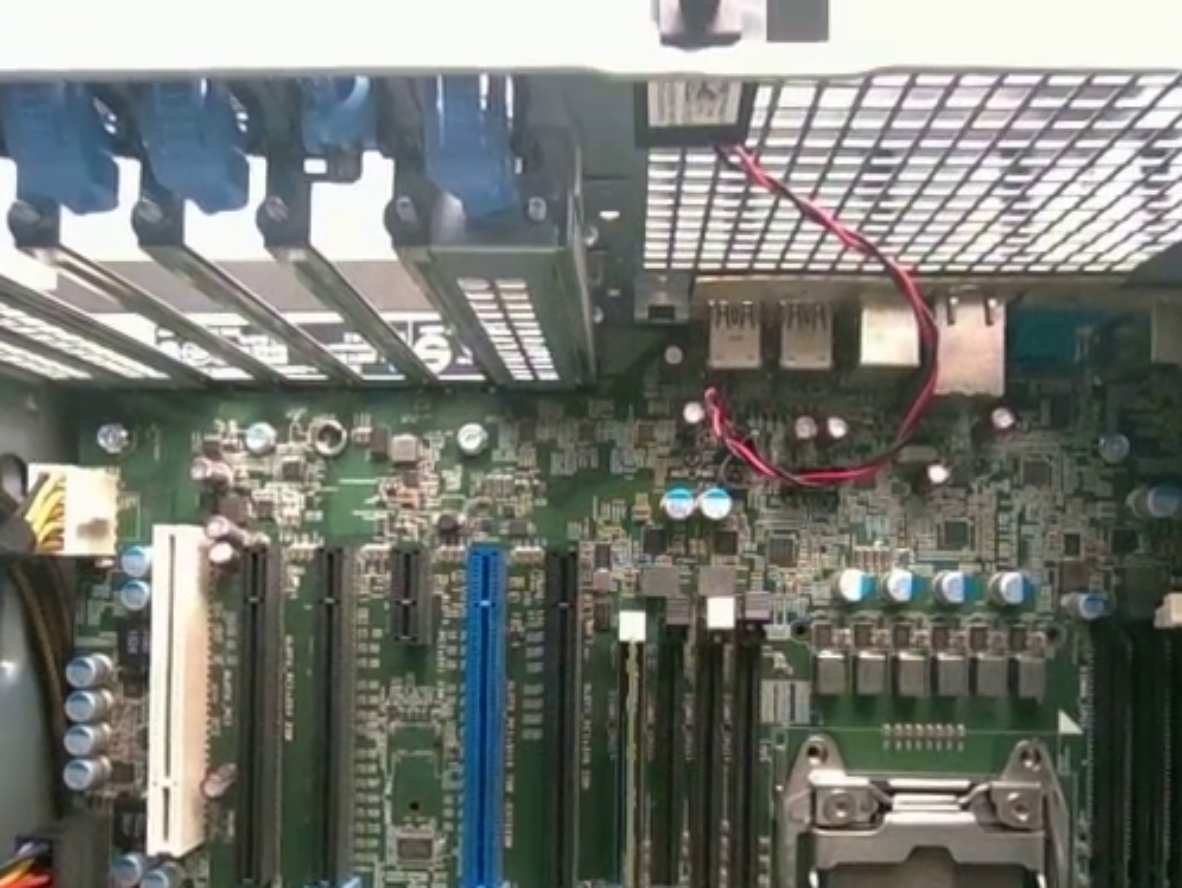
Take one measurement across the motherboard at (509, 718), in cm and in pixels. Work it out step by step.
Real size ~ 27.3 cm
Edges: (94, 734), (1092, 696)
Size in pixels = sqrt((1092 - 94)**2 + (734 - 696)**2) = 999 px
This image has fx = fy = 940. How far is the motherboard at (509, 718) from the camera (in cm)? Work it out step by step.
Distance = focal length * real size / size in pixels = 940 * 27.3 / 999 = 25.7 cm
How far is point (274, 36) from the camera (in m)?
0.106
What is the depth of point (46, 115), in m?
0.135
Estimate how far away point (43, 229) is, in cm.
15.1
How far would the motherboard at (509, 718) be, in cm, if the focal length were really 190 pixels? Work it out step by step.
Distance = focal length * real size / size in pixels = 190 * 27.3 / 999 = 5.2 cm
